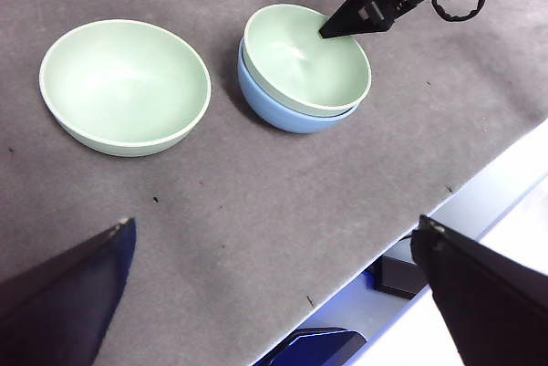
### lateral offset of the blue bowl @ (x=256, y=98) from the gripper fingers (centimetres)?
1.9 centimetres to the left.

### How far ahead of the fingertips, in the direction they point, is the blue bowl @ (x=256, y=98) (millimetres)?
About 273 millimetres.

